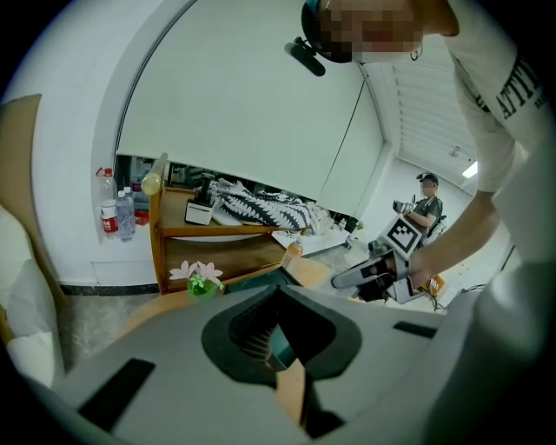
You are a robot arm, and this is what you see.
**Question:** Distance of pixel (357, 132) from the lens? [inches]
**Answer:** 53.7 in

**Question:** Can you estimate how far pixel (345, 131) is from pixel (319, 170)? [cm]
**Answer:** 59.6 cm

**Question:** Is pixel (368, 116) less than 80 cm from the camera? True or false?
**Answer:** False

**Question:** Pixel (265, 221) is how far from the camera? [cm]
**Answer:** 43.8 cm

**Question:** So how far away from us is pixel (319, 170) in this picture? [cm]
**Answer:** 128.5 cm

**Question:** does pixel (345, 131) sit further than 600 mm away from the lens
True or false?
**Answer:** True

